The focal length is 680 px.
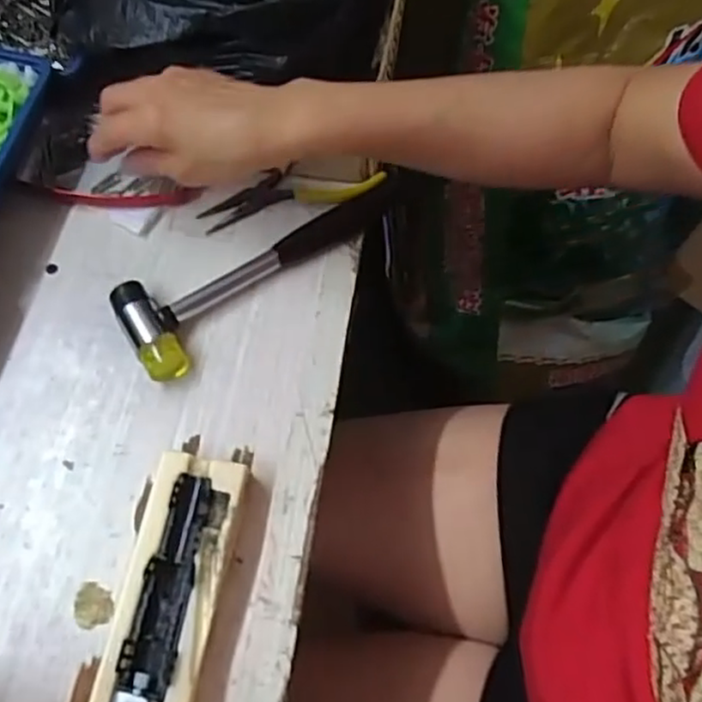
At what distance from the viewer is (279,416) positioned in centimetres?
39.1

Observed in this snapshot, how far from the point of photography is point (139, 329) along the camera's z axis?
38.3 cm

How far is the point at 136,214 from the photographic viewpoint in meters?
0.435

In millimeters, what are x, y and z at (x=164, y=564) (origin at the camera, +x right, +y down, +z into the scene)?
(-92, 99, 340)

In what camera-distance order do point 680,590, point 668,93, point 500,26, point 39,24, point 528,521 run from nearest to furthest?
point 680,590 < point 668,93 < point 39,24 < point 500,26 < point 528,521

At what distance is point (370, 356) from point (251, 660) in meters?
0.683

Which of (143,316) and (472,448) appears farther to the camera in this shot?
(472,448)

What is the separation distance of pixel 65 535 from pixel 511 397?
0.819 metres

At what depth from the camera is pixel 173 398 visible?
392 millimetres

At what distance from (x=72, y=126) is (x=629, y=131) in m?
0.366

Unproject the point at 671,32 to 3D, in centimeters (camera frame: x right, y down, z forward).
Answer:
(28.0, -28.3, 58.7)

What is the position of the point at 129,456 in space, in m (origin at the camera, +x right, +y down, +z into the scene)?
(-0.125, 0.056, 0.380)

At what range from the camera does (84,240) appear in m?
0.426

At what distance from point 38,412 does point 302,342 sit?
0.158 meters

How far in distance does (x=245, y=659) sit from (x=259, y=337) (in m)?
0.164

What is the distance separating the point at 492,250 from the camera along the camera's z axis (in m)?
0.766

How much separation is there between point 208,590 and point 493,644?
244 mm

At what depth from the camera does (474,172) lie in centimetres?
38.9

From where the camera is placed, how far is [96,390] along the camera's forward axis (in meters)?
0.390

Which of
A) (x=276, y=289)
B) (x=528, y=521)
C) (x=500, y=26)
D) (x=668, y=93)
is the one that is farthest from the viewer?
(x=528, y=521)

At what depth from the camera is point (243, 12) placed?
15.41 inches

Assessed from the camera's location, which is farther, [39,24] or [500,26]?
[500,26]
